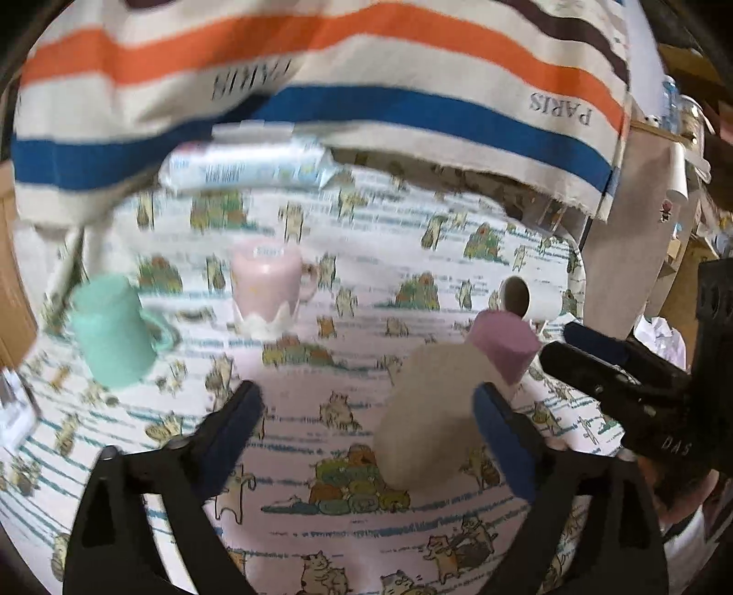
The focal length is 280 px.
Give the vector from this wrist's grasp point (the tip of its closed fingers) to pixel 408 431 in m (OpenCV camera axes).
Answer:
(0.027, 0.041, 0.027)

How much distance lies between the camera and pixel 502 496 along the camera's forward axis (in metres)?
0.18

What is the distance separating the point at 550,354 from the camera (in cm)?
12.2

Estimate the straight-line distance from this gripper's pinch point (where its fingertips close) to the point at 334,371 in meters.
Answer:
0.16

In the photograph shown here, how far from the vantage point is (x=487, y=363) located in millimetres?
171

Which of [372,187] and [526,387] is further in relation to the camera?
[372,187]

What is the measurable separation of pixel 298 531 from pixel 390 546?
6.4 cm

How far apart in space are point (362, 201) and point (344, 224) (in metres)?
0.04

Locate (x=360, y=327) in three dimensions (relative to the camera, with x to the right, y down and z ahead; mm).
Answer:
(-6, 27, 361)

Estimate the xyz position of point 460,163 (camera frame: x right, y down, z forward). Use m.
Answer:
(0.144, -0.215, 0.370)

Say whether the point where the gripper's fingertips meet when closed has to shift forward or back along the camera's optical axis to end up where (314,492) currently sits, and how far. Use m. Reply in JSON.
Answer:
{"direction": "forward", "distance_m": 0.041}

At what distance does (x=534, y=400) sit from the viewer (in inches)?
11.31

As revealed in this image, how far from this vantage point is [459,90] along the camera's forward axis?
0.982ft

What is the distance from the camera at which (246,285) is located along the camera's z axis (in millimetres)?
271

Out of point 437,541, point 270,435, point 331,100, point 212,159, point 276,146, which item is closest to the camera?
point 437,541

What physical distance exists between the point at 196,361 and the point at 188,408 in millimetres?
60

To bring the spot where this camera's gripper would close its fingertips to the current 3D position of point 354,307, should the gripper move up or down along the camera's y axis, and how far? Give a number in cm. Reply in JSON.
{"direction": "up", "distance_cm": 3.3}

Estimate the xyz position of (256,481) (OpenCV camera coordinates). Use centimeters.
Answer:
(-8.1, 13.1, 16.9)

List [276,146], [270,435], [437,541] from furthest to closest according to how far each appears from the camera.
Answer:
[276,146]
[270,435]
[437,541]

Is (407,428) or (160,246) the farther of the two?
(160,246)

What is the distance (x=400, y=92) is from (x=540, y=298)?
15.40 inches

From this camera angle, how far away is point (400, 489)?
0.603ft

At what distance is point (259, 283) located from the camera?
0.27 meters

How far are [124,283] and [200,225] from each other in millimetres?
127

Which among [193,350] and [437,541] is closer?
[437,541]

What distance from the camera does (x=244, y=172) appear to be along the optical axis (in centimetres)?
26.9

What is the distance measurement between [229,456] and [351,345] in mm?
249
